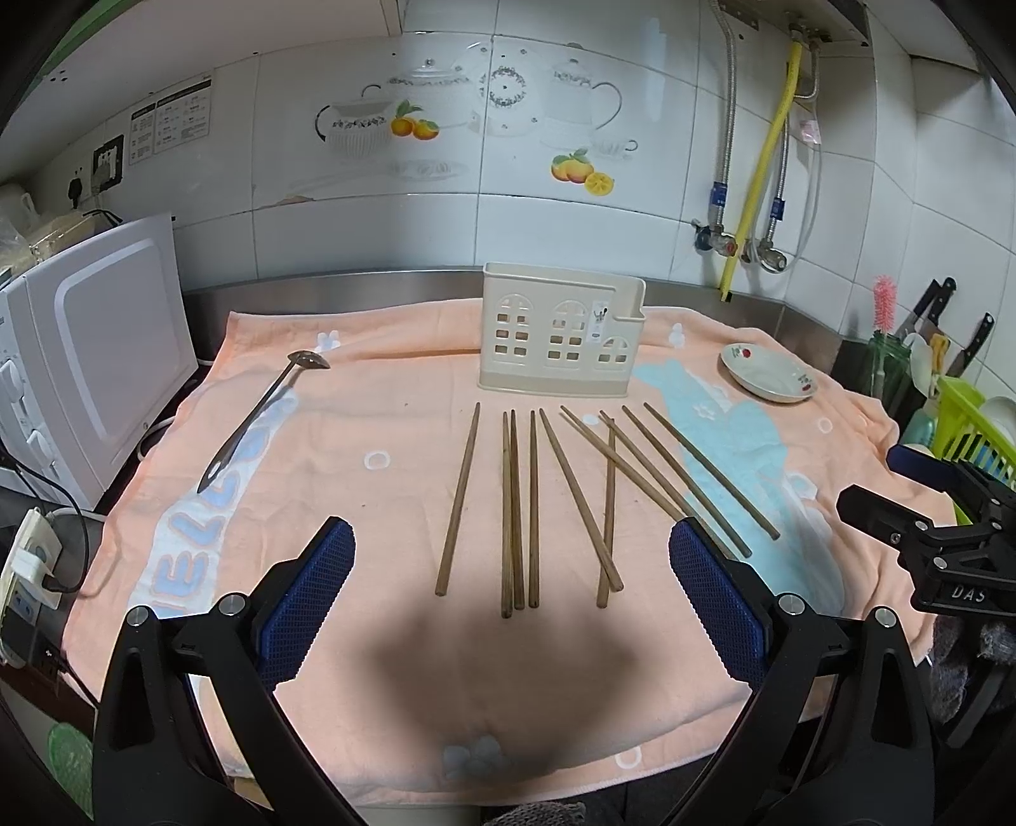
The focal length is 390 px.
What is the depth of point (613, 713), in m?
0.176
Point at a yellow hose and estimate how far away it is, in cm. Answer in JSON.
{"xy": [769, 153], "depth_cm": 42.8}
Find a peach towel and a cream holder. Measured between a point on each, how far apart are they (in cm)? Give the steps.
Peach towel: pixel (381, 509), depth ~ 30.0 cm
Cream holder: pixel (559, 337), depth ~ 43.7 cm
Difference across the image ~ 22.9 cm
Depth difference = 43.7 - 30.0 = 13.7 cm
Distance = sqrt(difference across the image**2 + depth difference**2) = sqrt(22.9**2 + 13.7**2) = 26.7 cm
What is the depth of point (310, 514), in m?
0.280
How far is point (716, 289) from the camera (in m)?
0.618
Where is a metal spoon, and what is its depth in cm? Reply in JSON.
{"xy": [231, 448], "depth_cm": 32.0}
